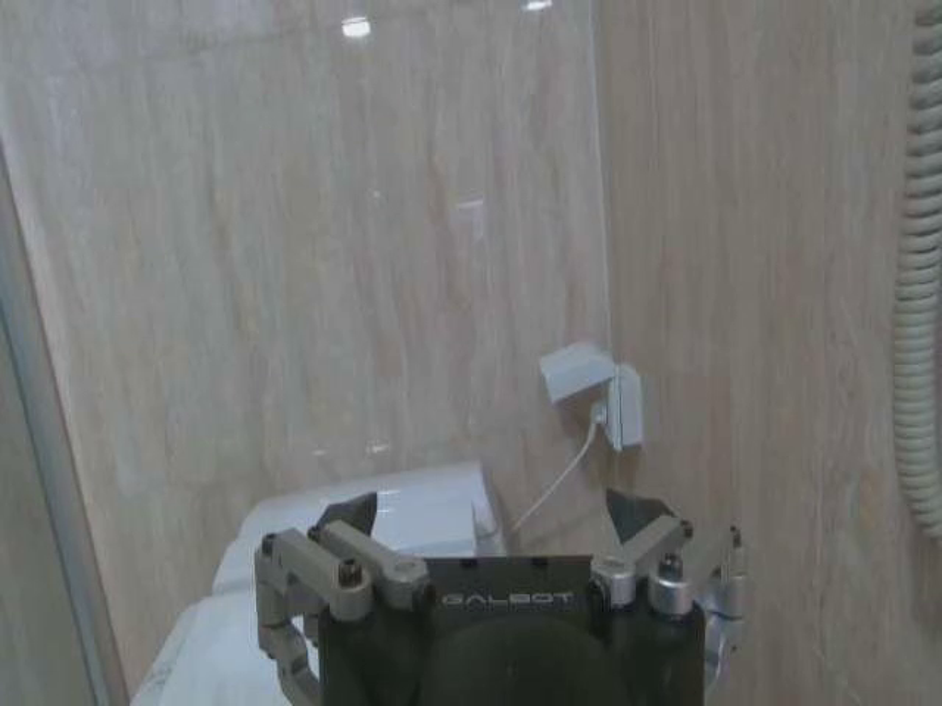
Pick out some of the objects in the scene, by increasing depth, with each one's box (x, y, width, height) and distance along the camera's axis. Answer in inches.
- white toilet: [132, 462, 374, 244], 23.2 in
- white electrical outlet cover: [605, 365, 38, 87], 31.5 in

